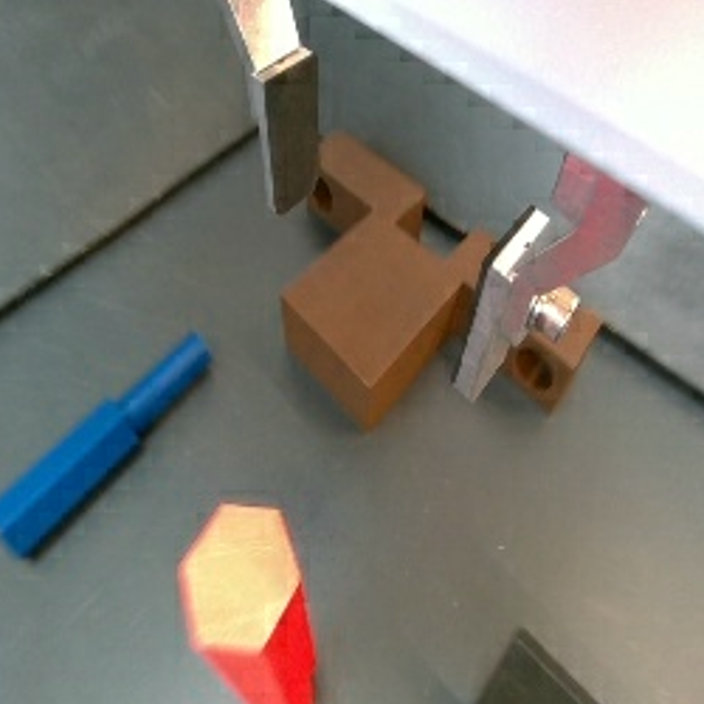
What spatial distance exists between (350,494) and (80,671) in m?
0.115

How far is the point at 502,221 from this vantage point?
266 millimetres

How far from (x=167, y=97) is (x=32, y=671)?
0.830ft

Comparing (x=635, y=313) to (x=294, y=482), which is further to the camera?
(x=635, y=313)

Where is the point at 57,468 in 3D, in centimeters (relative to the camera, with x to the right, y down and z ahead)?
(-12.1, 3.6, 17.8)

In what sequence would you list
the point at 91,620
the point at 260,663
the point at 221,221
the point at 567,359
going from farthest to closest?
the point at 221,221 > the point at 567,359 > the point at 91,620 > the point at 260,663

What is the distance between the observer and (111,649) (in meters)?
0.165

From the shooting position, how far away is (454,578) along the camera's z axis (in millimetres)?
181

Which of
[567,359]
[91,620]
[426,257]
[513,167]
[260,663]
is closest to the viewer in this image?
[260,663]

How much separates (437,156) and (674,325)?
5.91 inches

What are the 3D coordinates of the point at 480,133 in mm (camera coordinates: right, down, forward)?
(79, -100, 271)

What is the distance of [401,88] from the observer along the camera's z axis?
29.5 cm

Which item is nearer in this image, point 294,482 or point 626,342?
point 294,482

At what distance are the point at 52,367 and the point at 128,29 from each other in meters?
0.167

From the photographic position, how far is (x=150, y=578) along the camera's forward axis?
17.8 centimetres

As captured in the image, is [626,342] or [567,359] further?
[626,342]

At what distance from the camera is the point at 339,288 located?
21.7cm

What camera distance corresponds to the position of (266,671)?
8.6 centimetres

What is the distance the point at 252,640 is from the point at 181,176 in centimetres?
27.4

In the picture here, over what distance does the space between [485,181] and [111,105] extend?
23.4cm

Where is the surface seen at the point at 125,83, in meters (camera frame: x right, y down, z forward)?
(-0.143, -0.128, 0.276)

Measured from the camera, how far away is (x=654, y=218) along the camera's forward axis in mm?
229

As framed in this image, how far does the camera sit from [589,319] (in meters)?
0.211
